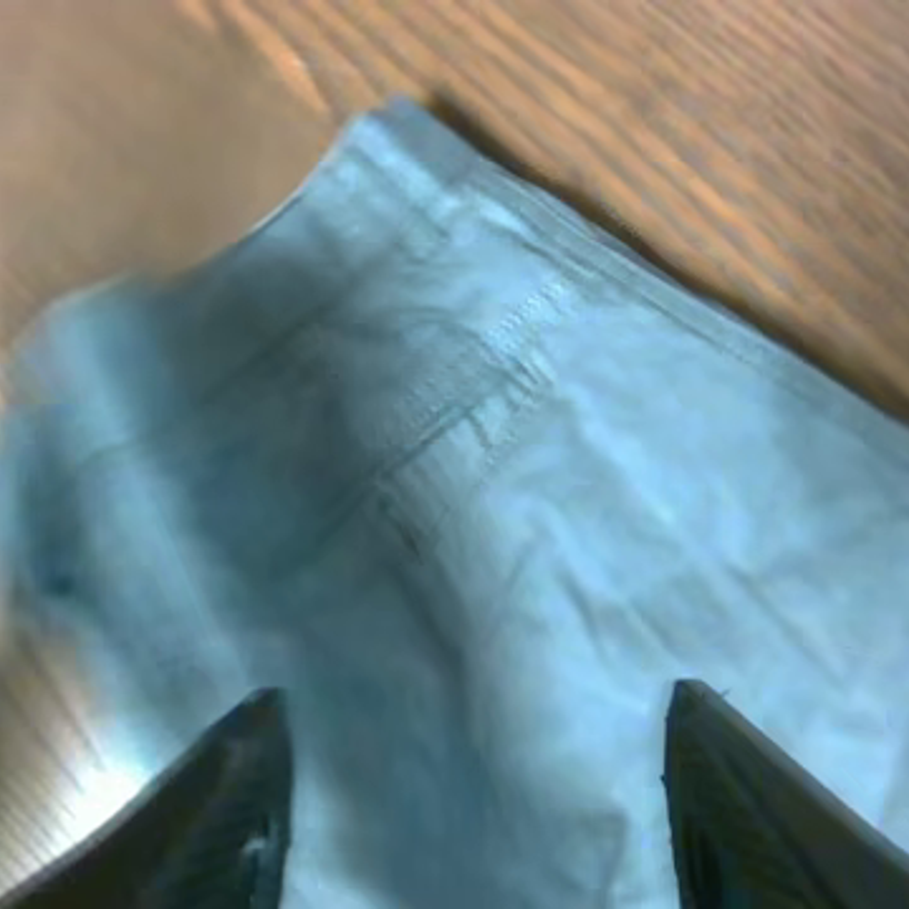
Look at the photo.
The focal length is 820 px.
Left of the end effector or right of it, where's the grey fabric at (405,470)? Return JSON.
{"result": "left"}
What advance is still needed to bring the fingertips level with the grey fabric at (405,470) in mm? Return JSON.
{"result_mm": 197}
